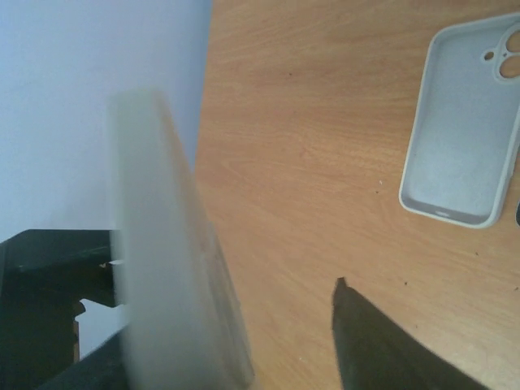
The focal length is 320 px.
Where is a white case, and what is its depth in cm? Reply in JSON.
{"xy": [463, 148], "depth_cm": 24.6}
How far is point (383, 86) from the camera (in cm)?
30.8
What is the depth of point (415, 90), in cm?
28.2
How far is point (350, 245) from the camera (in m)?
0.337
